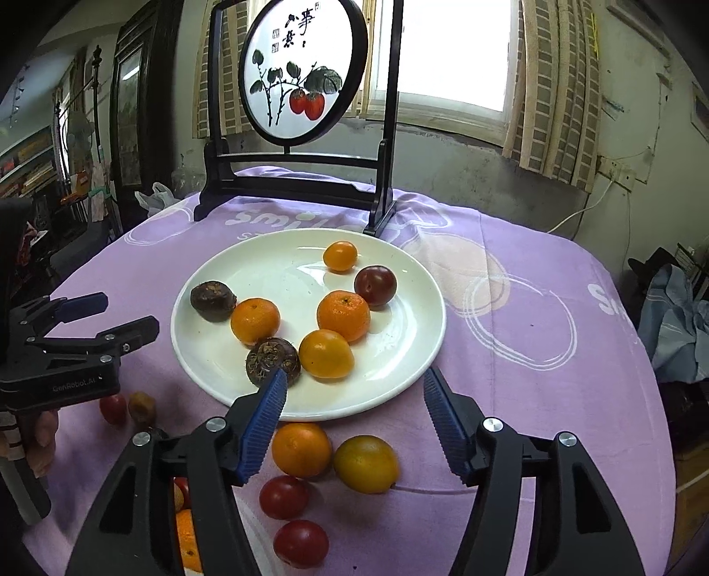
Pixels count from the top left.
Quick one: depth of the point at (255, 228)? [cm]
39.0
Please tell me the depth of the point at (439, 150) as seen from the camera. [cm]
84.1
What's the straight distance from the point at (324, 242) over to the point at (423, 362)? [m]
0.208
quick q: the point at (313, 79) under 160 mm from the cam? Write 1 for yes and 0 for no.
0
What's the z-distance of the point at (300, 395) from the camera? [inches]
7.5
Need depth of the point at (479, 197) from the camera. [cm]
89.2
